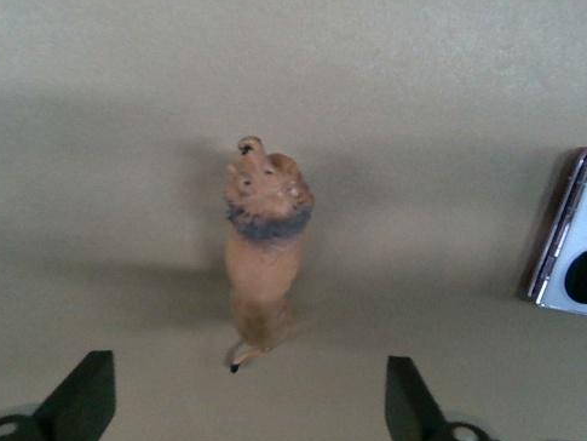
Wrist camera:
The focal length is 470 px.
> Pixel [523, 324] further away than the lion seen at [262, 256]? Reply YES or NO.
YES
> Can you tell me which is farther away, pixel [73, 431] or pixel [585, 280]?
Pixel [585, 280]
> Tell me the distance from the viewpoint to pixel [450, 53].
0.219 metres
